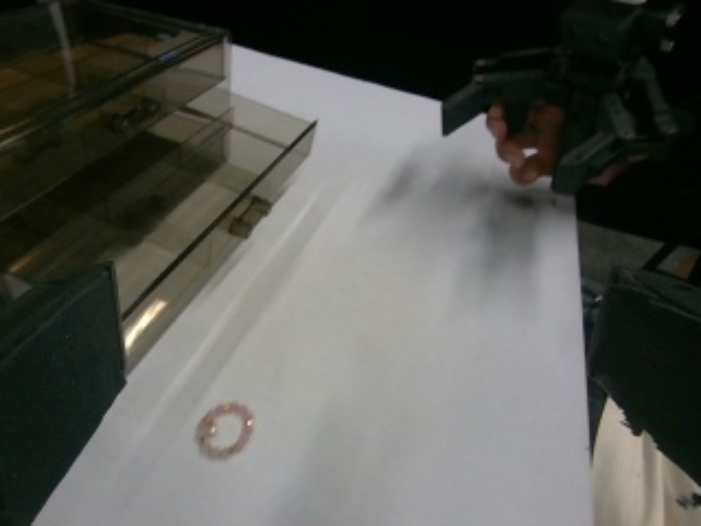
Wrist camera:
between the spot at (79, 79) and the spot at (382, 222) which is further from camera
=> the spot at (382, 222)
So how far away from us is the spot at (539, 88) in this picture, in centimetres?
=> 35.4 centimeters
Distance between the spot at (366, 198) and the spot at (467, 235) please
(in centimetres)
=> 8.5 centimeters
